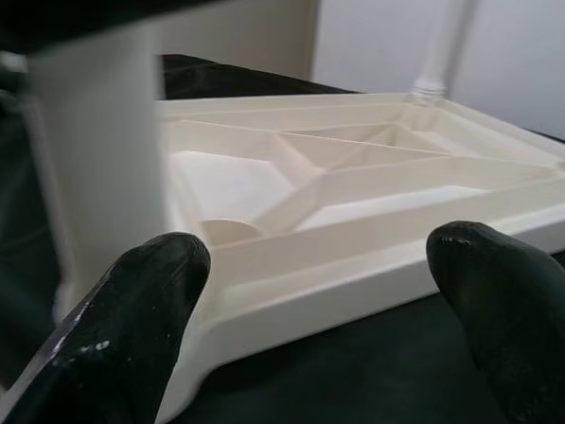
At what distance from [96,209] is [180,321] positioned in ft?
0.14

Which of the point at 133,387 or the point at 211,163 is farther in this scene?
the point at 211,163

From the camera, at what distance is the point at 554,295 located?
0.205ft

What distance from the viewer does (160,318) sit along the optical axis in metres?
0.07

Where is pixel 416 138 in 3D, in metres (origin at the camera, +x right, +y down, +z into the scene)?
(0.141, -0.077, 0.397)

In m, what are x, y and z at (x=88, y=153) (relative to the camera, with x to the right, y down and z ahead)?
(-0.046, -0.014, 0.091)

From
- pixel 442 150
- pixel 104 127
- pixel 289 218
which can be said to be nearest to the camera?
pixel 104 127

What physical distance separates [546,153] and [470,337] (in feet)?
0.98

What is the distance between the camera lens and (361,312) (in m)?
0.19

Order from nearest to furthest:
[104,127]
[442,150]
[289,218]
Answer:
[104,127]
[289,218]
[442,150]

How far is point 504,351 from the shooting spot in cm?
7.0

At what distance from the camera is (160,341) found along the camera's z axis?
0.07 m

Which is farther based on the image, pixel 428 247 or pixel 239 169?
pixel 239 169

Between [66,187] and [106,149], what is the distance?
0.054 feet

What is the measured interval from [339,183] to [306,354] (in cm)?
12.5

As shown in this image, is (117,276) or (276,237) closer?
(117,276)

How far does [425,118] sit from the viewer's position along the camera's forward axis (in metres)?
0.41

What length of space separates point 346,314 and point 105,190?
0.425ft

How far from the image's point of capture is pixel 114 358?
2.33 inches

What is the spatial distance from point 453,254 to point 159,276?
0.215 ft

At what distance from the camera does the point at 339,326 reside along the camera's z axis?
0.19 metres

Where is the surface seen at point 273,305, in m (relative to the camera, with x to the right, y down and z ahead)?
(-0.003, 0.039, 0.161)

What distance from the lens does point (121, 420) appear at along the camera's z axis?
62mm
